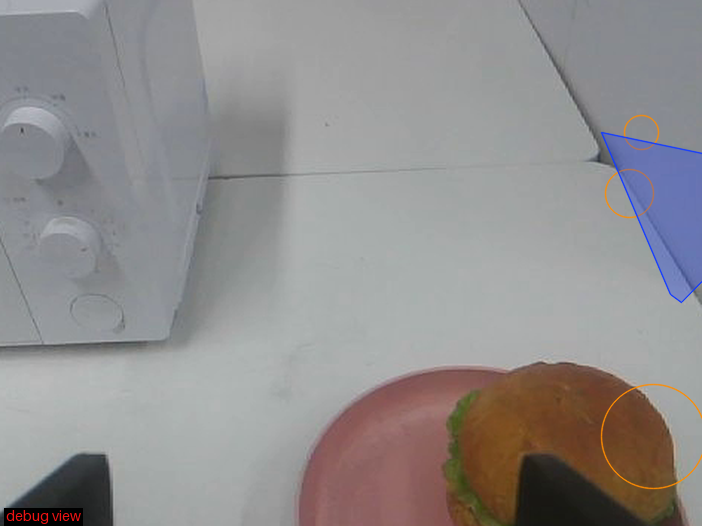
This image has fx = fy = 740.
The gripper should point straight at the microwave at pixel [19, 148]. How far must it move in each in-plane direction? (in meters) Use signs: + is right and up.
-0.159, 0.008

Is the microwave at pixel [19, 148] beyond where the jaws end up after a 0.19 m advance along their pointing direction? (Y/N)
Y

